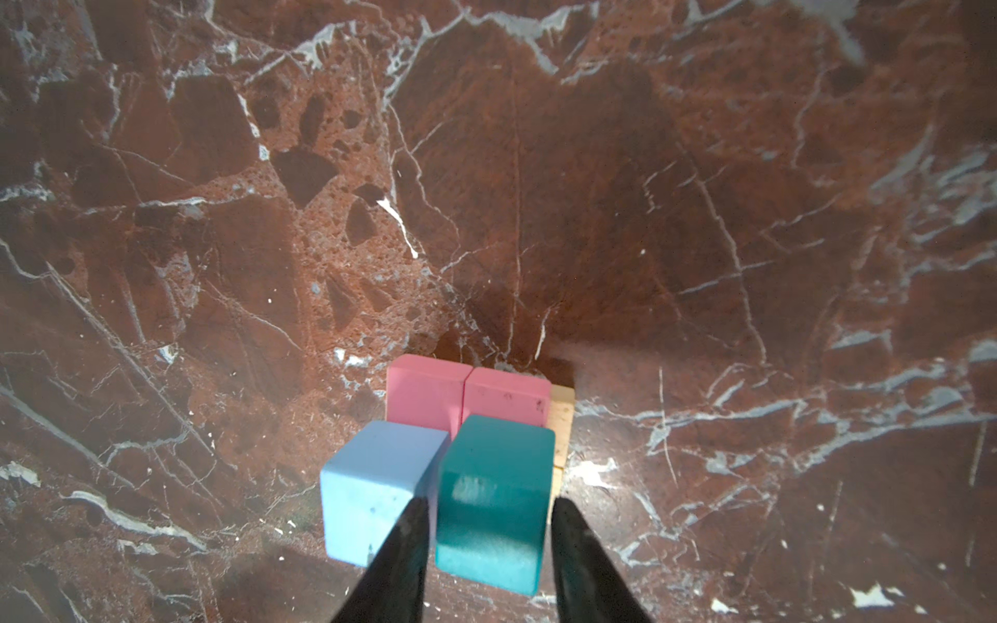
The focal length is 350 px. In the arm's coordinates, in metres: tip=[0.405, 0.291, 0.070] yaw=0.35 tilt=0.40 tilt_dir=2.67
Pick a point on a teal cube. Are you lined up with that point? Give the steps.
Teal cube: pixel (496, 468)
Spot straight below the gripper: (481, 514)
Offset right in the picture ≈ 0.004 m
Offset up in the picture ≈ 0.013 m
Picture right, in the arm's axes = (cos(yaw), sin(yaw)) = (cos(0.35), sin(0.35)) = (0.939, 0.343)
Picture up, in the arm's axes = (-sin(yaw), cos(yaw)) = (-0.343, 0.939)
Move = offset right × picture right + offset up × picture up = 0.004 × (0.939, 0.343) + 0.013 × (-0.343, 0.939) = (-0.001, 0.014) m
Target = tip + move = (0.405, 0.291) + (-0.001, 0.014) = (0.404, 0.305) m
Distance to move = √((-0.001)² + 0.014²) = 0.014 m
Lined up (within 0.02 m)? 0.014 < 0.02, so yes
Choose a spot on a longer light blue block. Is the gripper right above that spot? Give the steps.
Longer light blue block: pixel (382, 470)
Spot straight below the gripper: (481, 514)
Offset right in the picture ≈ -0.029 m
Offset up in the picture ≈ 0.007 m
Picture right, in the arm's axes = (cos(yaw), sin(yaw)) = (cos(0.35), sin(0.35)) = (0.939, 0.343)
Picture up, in the arm's axes = (-sin(yaw), cos(yaw)) = (-0.343, 0.939)
Move = offset right × picture right + offset up × picture up = -0.029 × (0.939, 0.343) + 0.007 × (-0.343, 0.939) = (-0.030, -0.003) m
Target = tip + move = (0.405, 0.291) + (-0.030, -0.003) = (0.375, 0.288) m
Distance to move = √((-0.030)² + (-0.003)²) = 0.030 m
Lined up (within 0.02 m)? 0.030 ≥ 0.02, so no
